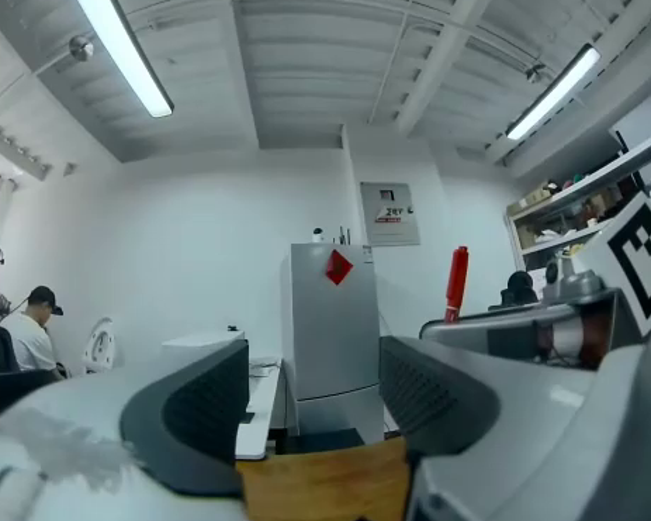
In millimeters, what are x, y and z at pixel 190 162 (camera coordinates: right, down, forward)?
(-1312, -924, 1682)

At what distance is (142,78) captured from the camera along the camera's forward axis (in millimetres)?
697

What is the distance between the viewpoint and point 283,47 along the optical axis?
100.2 centimetres

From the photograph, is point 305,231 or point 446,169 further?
point 446,169

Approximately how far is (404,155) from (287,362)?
1.937m

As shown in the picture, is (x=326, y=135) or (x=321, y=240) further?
(x=326, y=135)

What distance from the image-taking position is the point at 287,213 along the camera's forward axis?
171.9 centimetres

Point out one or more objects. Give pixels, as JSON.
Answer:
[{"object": "marker", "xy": [456, 285]}]

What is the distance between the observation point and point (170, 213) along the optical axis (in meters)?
1.579

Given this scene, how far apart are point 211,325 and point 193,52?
79.89 inches

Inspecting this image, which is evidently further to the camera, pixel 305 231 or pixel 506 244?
pixel 506 244

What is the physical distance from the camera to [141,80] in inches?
27.97

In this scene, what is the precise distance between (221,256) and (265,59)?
5.098ft

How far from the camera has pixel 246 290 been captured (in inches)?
61.97

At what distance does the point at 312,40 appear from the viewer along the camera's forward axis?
0.975 metres

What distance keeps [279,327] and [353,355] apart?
0.669 metres

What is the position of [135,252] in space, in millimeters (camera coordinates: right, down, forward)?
(-1670, -16, 1478)

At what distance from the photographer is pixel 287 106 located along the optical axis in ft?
5.044
